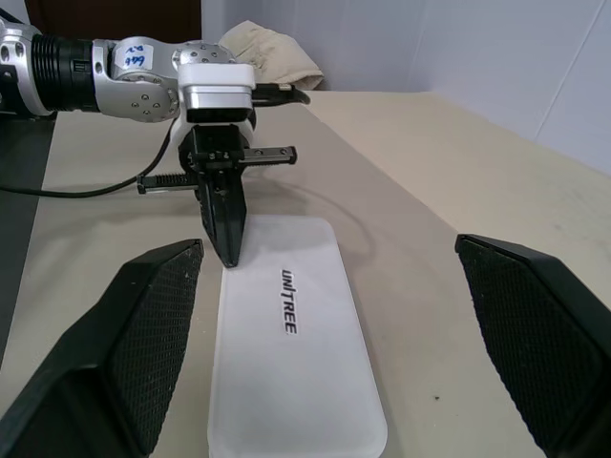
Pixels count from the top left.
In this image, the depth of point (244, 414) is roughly 0.183 m.
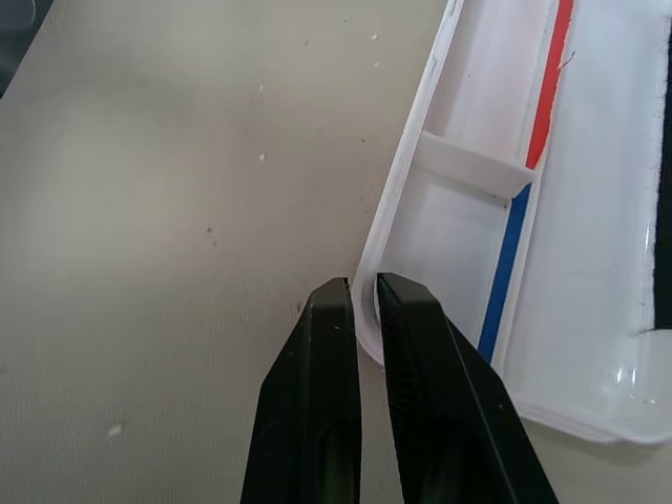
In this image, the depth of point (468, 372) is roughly 0.064 m.
